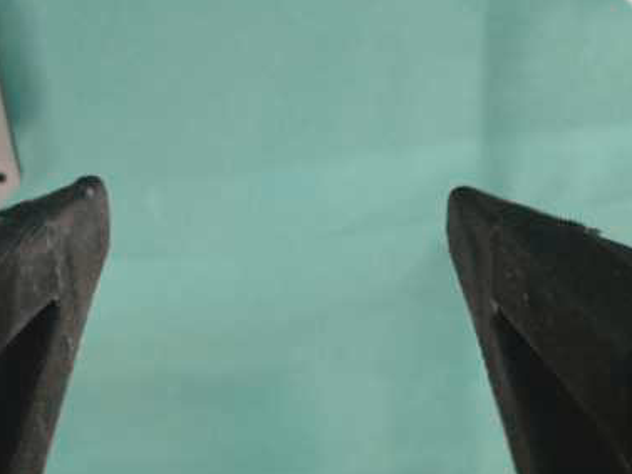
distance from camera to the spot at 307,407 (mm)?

Approx. 521 millimeters

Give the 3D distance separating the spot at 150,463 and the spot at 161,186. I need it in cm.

Approx. 15.7 centimeters

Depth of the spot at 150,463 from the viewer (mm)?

Approx. 530 millimeters

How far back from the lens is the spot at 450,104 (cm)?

Approx. 44.1 centimeters

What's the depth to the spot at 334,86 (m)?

Approx. 0.430 meters

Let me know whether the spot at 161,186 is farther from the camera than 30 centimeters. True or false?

True

